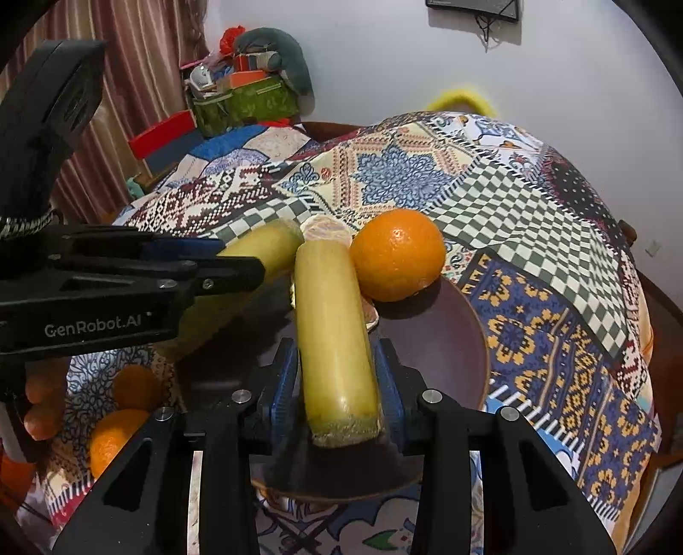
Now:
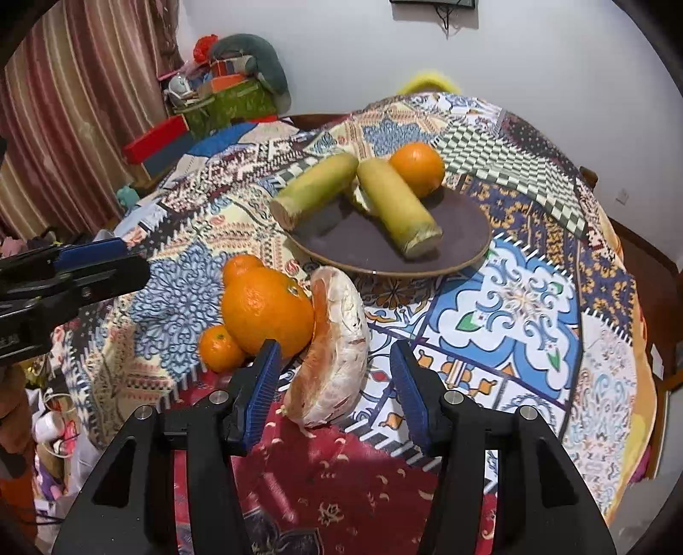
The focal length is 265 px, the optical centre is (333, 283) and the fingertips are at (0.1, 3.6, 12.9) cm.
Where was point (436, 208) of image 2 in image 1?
[419, 316]
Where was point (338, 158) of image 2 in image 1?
[280, 229]
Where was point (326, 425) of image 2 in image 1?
out of view
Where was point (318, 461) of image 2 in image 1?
out of view
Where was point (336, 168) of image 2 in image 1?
[270, 246]
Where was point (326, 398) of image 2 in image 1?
out of view
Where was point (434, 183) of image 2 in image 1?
[419, 285]
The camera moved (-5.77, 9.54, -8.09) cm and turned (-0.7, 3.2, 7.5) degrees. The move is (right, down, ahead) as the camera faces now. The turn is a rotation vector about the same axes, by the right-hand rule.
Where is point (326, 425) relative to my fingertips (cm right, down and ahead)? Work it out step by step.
Match in image 1: out of view, so can't triangulate
Depth by eye: about 13.7 cm
Right of the camera: about -0.4 cm
Down from the camera: about 8.2 cm
From the fingertips = (right, down, depth) - fingertips = (-0.4, 8.2, 13.7) - (0.1, 3.6, 12.9) = (-0.5, 4.6, 0.8) cm
Is that point where the fingertips would close? no
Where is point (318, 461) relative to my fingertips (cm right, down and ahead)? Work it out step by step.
Match in image 1: out of view, so can't triangulate
Depth by eye: about 12.1 cm
Right of the camera: about -0.9 cm
Down from the camera: about 9.8 cm
From the fingertips = (right, down, depth) - fingertips = (-0.9, 9.8, 12.1) - (0.1, 3.6, 12.9) = (-1.0, 6.2, -0.8) cm
Is that point where the fingertips would close? no
